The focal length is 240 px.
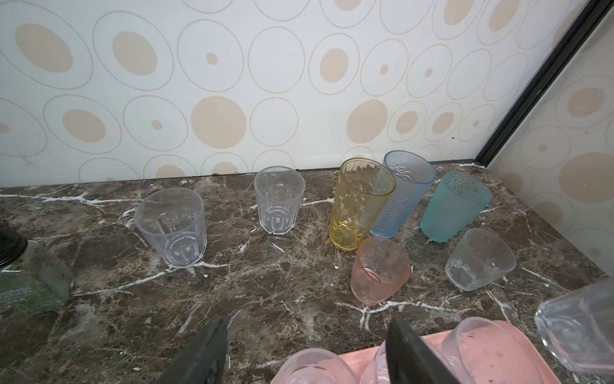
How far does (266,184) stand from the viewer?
1.365 feet

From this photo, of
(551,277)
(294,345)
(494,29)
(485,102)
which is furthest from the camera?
(485,102)

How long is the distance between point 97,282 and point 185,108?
0.296 m

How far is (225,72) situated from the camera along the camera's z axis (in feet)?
1.390

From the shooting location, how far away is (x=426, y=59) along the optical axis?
50.7 centimetres

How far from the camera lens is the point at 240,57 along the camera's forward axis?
414 mm

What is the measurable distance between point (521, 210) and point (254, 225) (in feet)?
2.054

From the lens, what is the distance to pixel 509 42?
529 mm

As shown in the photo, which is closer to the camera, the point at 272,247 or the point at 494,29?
the point at 272,247

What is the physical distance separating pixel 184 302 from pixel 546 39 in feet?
2.897

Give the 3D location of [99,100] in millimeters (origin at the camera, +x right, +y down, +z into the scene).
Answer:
(-348, -143, 397)

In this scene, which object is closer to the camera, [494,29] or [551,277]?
[551,277]

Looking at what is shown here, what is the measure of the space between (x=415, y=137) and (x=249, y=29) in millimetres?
472

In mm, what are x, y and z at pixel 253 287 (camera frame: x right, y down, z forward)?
(-80, 135, 352)

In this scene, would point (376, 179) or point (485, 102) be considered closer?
point (376, 179)

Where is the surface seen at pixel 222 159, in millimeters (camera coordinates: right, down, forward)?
(-190, -66, 529)

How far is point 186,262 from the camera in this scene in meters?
0.352

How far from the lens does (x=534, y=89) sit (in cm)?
60.6

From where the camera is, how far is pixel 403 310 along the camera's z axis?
14.14 inches

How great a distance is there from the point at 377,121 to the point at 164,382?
0.594 metres

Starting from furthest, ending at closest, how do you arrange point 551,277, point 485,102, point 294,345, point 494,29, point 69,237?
point 485,102 → point 494,29 → point 551,277 → point 69,237 → point 294,345

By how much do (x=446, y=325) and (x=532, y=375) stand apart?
117 millimetres

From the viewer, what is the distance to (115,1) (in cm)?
33.0
